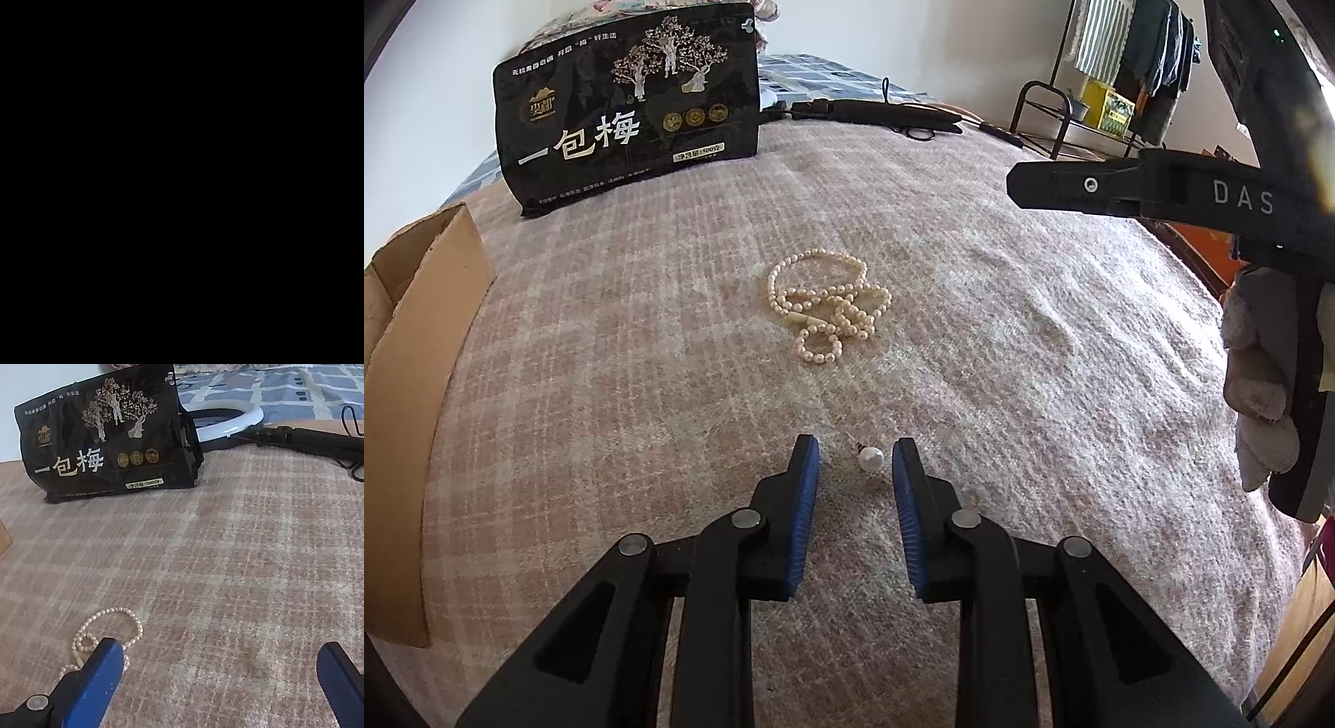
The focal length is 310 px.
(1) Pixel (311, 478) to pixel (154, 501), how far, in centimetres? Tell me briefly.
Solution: The actual distance between pixel (311, 478) and pixel (154, 501) is close to 18.0 centimeters.
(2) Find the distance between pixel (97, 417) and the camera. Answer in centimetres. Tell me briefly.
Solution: The estimated depth of pixel (97, 417) from the camera is 33.4 centimeters.
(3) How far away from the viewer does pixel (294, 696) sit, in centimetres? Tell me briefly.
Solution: Pixel (294, 696) sits 15.2 centimeters from the camera.
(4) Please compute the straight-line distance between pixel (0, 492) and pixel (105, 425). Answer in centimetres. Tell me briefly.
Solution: The real-world distance between pixel (0, 492) and pixel (105, 425) is approximately 34.4 centimeters.
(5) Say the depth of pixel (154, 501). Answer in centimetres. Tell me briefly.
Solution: The camera sees pixel (154, 501) at a depth of 34.7 centimeters.
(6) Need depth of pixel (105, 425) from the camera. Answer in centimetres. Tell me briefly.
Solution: Measured from the camera, pixel (105, 425) is 33.6 centimeters away.
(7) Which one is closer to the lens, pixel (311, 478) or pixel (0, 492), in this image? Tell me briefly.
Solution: Comparing how far pixel (311, 478) and pixel (0, 492) are from the camera, the nearer is pixel (311, 478).
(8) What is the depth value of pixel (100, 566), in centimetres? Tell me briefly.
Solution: The camera sees pixel (100, 566) at a depth of 28.4 centimeters.
